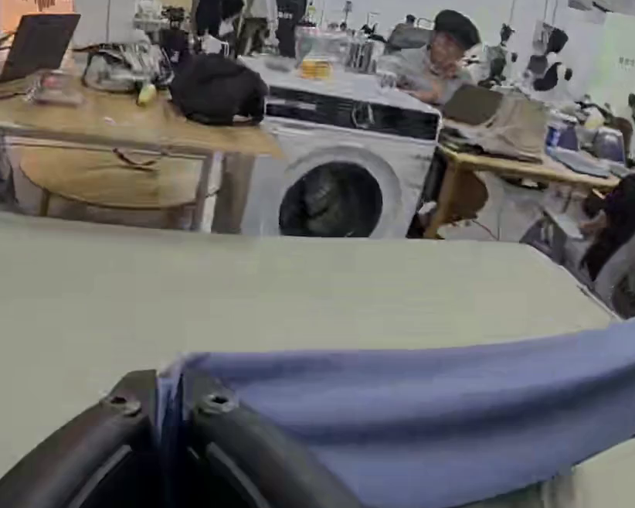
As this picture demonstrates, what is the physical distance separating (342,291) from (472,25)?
1.822 meters

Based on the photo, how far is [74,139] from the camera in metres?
0.809

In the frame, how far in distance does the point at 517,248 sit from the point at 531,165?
41.3 centimetres

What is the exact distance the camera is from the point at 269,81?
1.157 m

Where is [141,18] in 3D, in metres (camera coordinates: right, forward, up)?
(-2.146, 4.825, 3.070)

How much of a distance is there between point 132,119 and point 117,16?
5153 mm

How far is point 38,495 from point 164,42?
242.2cm

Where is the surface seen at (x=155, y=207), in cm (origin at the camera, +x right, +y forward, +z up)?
(-48.2, 125.4, 13.6)

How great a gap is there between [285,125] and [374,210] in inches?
17.77

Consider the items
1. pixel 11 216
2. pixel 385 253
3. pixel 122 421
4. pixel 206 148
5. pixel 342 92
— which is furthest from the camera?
pixel 342 92

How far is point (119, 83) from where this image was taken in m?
1.066

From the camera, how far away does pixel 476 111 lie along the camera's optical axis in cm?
173.2

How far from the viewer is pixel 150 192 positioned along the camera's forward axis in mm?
1322

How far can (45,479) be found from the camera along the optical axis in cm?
6.2

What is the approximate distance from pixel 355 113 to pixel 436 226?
56.8 centimetres

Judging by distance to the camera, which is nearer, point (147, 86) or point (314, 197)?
point (147, 86)

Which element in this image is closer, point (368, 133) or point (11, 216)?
point (11, 216)

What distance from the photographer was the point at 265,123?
1.178m

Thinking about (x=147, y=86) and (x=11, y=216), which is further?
(x=147, y=86)

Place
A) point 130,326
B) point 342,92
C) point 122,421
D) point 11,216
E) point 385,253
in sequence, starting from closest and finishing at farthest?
point 122,421 → point 130,326 → point 11,216 → point 385,253 → point 342,92

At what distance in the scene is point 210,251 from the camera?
34.48 inches

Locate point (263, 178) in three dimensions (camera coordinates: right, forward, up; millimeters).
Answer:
(-154, 1271, 220)

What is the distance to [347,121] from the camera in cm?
124.9
